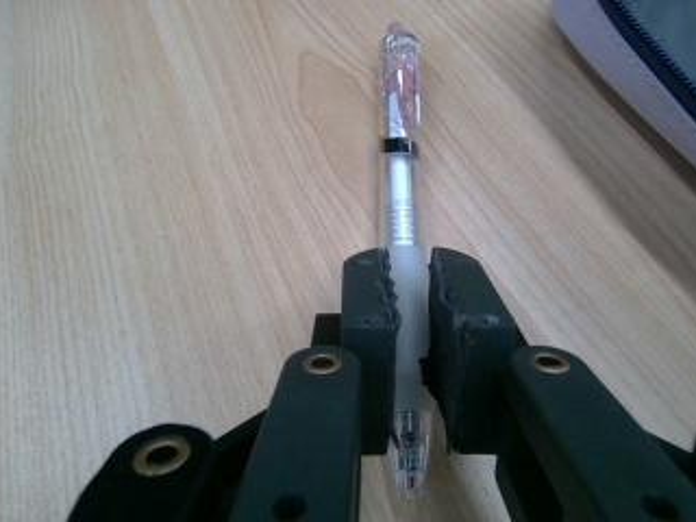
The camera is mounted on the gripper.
Along the camera's viewing axis, the surface at (83,259) is 13.1 cm out.
In camera coordinates, the wooden table at pixel (127,218) has a depth of 13.7 cm.
The depth of the surface at (359,138) is 14.7 cm.
The wooden table at pixel (127,218) and the surface at (135,83) are 6.1 cm apart.
The z-distance from the camera to the surface at (109,429) is 10.6 cm.
